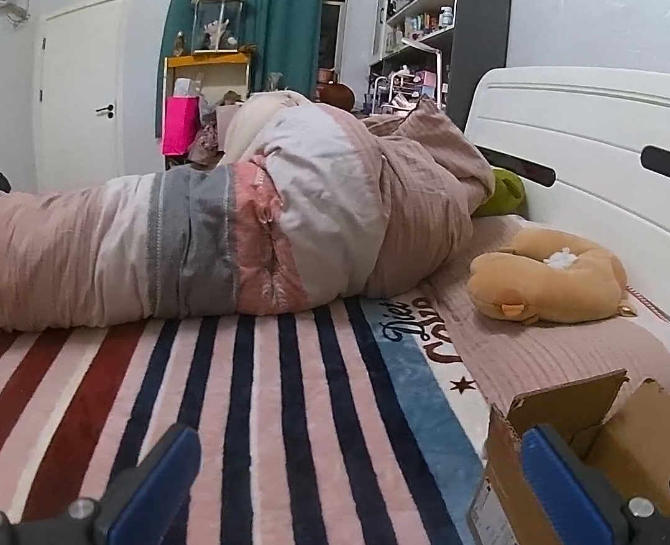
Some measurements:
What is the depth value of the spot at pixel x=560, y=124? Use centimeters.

Around 89.0 centimeters

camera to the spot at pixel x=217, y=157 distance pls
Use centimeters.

Around 249.5 centimeters

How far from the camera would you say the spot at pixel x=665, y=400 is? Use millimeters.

Around 239 millimeters

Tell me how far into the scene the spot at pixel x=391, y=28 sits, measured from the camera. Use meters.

Around 2.174 meters

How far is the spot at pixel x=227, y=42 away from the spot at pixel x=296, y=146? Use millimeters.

Around 2341 millimeters

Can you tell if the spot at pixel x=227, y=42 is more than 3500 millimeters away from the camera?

No

